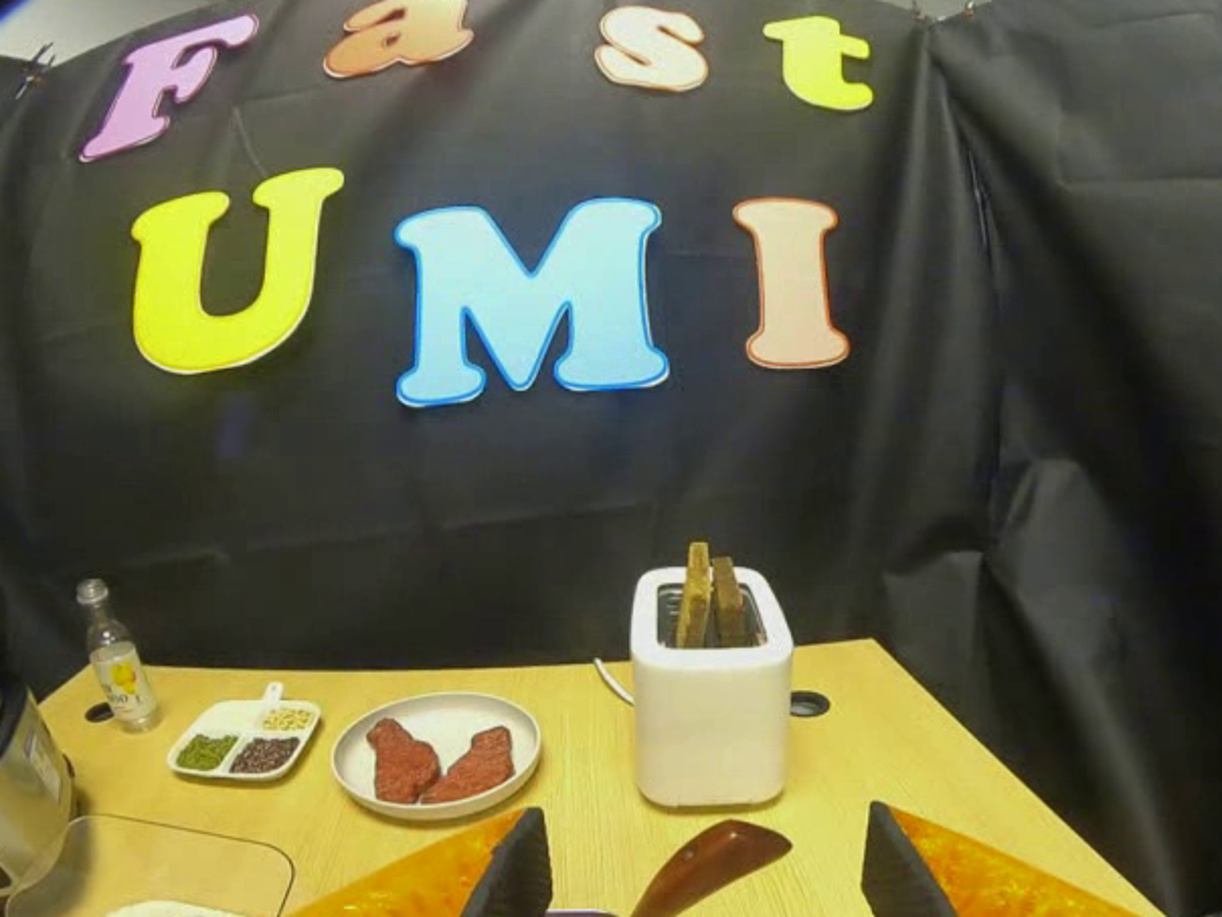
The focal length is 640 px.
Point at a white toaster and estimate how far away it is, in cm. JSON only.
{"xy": [709, 711], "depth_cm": 45.5}
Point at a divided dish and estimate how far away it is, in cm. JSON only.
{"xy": [241, 745], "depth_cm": 51.6}
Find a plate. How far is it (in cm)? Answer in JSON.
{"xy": [435, 756], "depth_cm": 53.4}
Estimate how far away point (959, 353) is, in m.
0.907
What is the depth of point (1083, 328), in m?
0.728
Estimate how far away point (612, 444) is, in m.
0.871
